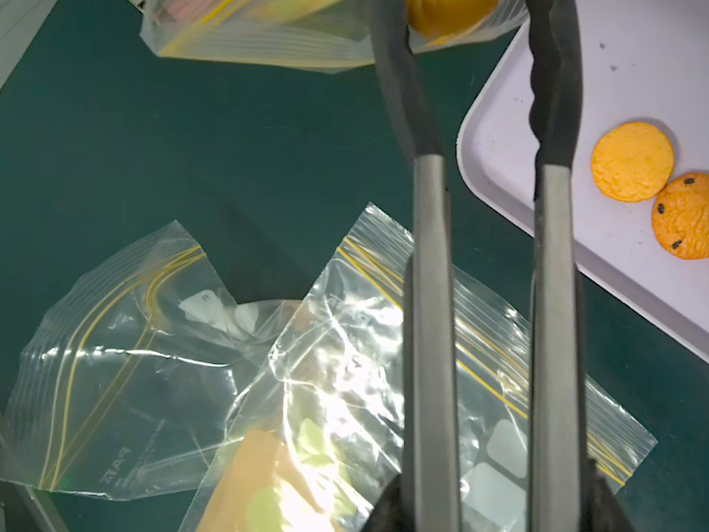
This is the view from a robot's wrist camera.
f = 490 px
Measure how far the surface at (315,466) and the surface at (131,378) are from each other. Answer in inches. No need to be exact. Format: JSON
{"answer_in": 5}
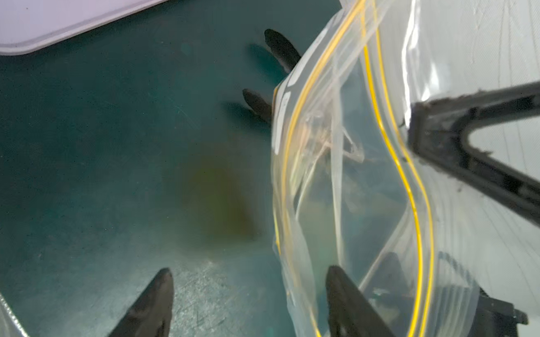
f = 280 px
Measure how far the surface at (151,308) and the surface at (143,178) are from each other. Answer in inches. No need to be exact. Format: JSON
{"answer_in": 7}
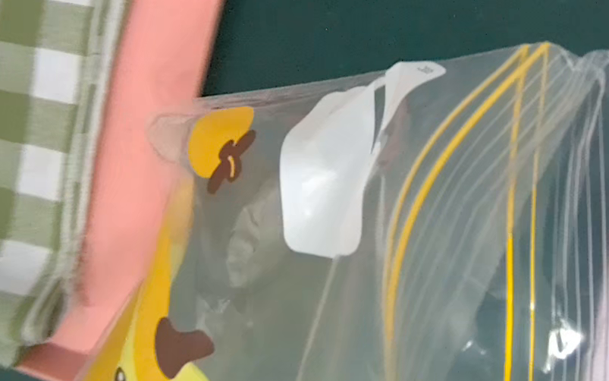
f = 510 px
Measure how far the surface at (243,0) and the surface at (131,111) are from each other. Answer in inches. No need to be exact. Format: JSON
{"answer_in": 3}
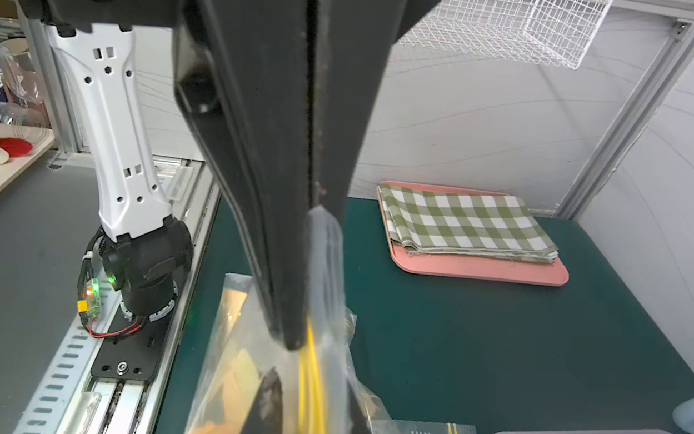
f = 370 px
Measure how far the surface at (547,153) and the surface at (280,138) are from each other. Answer in inches. No need to be exact. Format: JSON
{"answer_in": 33}
